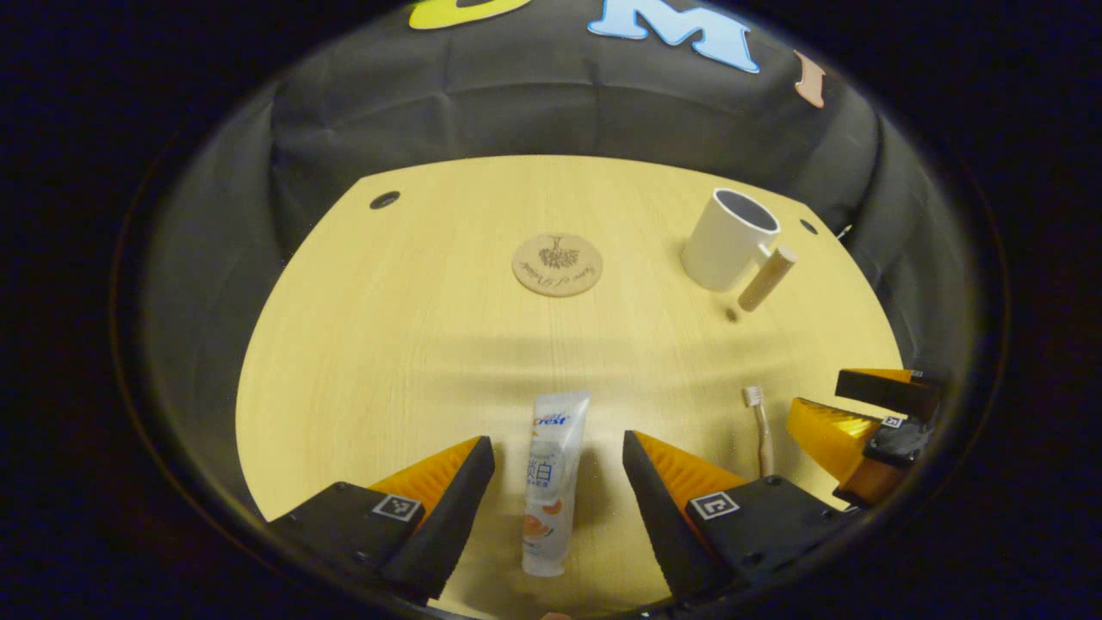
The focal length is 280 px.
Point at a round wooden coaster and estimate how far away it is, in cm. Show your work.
Position in the image: (556, 259)
Edge pixels: (512, 265), (602, 265)
Apparent span = 602 - 512 = 90 px
Physical span ≈ 9.7 cm
Depth = focal length × physical span / apparent span = 280 × 9.7 / 90 = 30.2 cm
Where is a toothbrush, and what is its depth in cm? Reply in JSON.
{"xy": [752, 393], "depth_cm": 20.3}
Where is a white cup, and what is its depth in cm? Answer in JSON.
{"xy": [736, 231], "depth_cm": 21.5}
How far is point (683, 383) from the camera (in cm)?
21.3
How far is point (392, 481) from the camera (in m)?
0.081
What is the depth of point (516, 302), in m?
0.260
